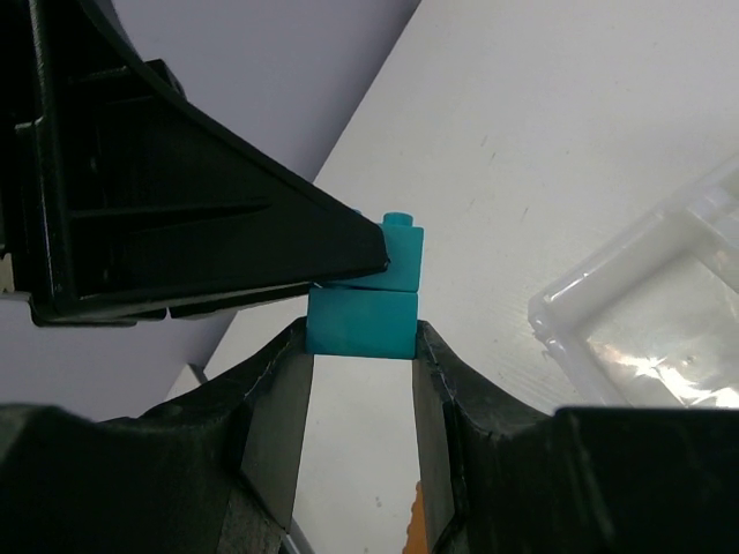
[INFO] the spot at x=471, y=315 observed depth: 41.8 cm.
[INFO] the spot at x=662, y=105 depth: 37.5 cm.
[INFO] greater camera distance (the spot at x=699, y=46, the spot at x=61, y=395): The spot at x=61, y=395.
